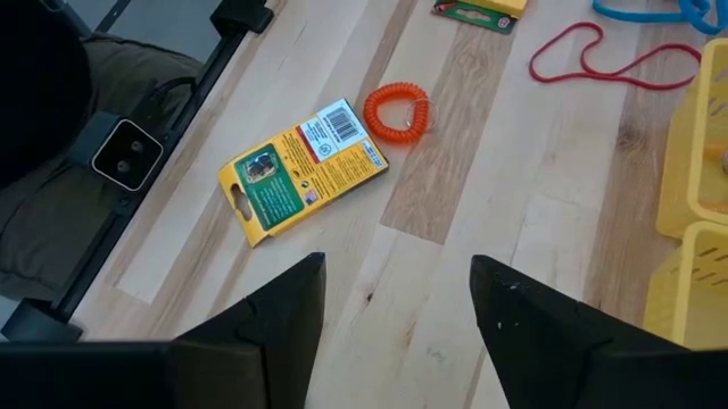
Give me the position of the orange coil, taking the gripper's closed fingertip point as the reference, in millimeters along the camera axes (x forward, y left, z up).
(180, -13, 108)
